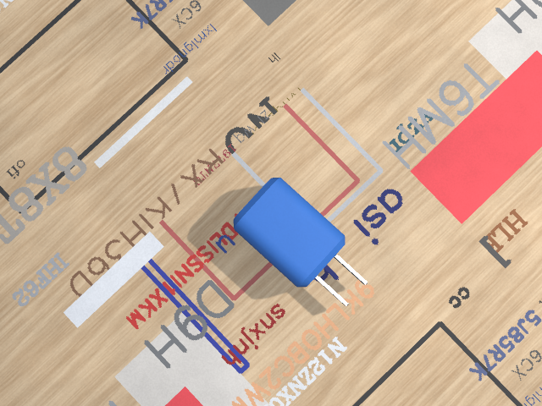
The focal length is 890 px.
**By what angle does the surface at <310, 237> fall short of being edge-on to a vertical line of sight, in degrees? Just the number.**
90

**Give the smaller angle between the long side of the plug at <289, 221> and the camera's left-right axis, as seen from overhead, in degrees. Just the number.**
42

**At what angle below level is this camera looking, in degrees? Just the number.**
84

